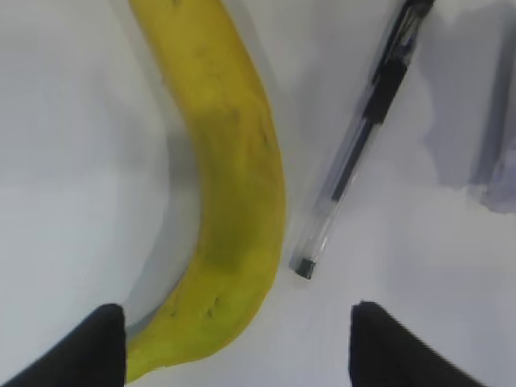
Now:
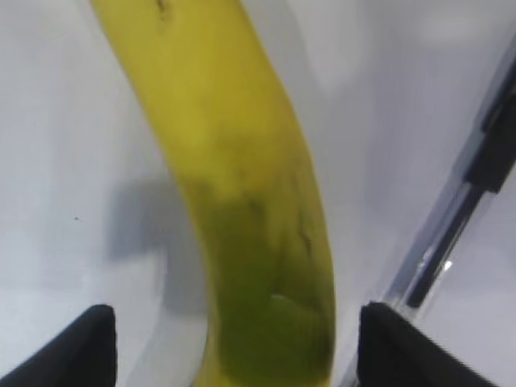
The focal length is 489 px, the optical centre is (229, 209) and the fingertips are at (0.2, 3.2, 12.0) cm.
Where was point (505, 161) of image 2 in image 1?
[385, 102]
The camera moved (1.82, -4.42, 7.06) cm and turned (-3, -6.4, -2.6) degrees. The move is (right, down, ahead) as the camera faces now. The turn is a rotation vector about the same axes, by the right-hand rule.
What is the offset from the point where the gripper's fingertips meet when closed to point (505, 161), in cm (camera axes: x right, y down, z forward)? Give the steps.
Same point in image 1: (385, 102)
Lens distortion: small
Without the rotation = (385, 102) rotated by (3, 6.4, 2.6) degrees = (456, 78)
Parallax in y = 78 - 161 = -83 px
Pixels from centre = 78 - 209 = -131 px
Depth = (focal length · move down - pixels from centre · move ahead) / parallax = (489 · (-4.42) - (-131) · 7.06) / (-83) = (-2161.38 - (-924.86)) / (-83) = -1236.52 / (-83) = 14.9 cm
Right of the camera = (x - centre x) · depth / focal length = (505 - 229) · 14.9 / 489 = 8.4 cm
Down from the camera = (y - centre y) · depth / focal length = (161 - 209) · 14.9 / 489 = -1.5 cm
From the fingertips = (right, down, depth) - fingertips = (8.4, -1.5, 14.9) - (0.2, 3.2, 12.0) = (8.2, -4.7, 2.9) cm
Between the fingers? no
